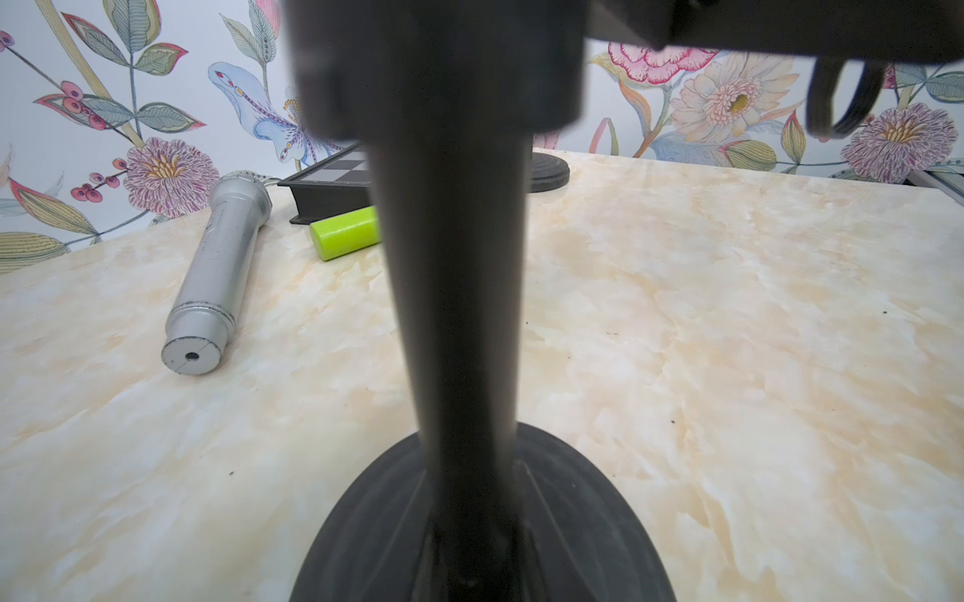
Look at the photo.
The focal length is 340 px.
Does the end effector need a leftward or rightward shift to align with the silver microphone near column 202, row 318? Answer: left
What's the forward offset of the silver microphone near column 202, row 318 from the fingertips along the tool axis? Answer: about 9.9 cm
